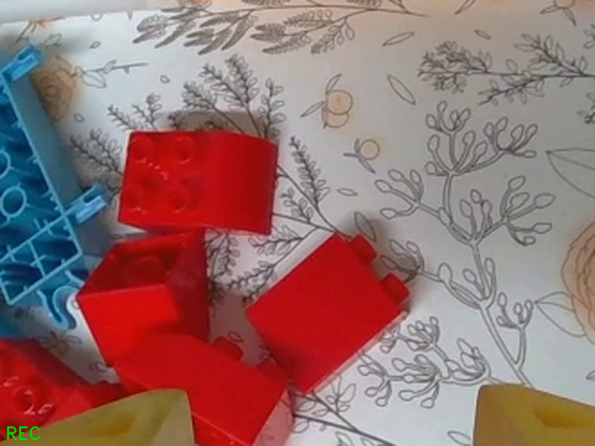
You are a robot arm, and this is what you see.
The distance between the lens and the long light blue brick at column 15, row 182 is twenty-five centimetres.
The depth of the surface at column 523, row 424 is eight centimetres.
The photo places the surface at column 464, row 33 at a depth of twenty-three centimetres.
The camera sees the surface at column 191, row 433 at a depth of ten centimetres.
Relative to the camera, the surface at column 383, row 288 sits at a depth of twenty-one centimetres.
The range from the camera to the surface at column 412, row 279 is twenty-two centimetres.
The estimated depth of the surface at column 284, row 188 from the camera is twenty-four centimetres.
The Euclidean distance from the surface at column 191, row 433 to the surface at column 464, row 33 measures eighteen centimetres.
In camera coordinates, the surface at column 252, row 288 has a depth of twenty-four centimetres.
